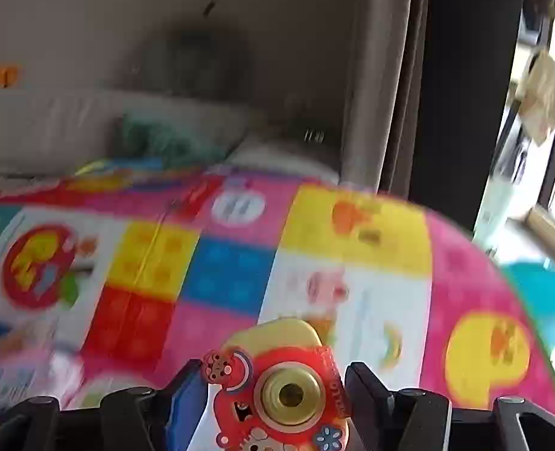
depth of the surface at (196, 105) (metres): 1.2
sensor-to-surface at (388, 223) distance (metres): 0.6
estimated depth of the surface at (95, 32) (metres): 1.4
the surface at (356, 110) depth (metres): 0.9
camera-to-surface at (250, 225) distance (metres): 0.6
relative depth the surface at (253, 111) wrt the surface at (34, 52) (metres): -0.2
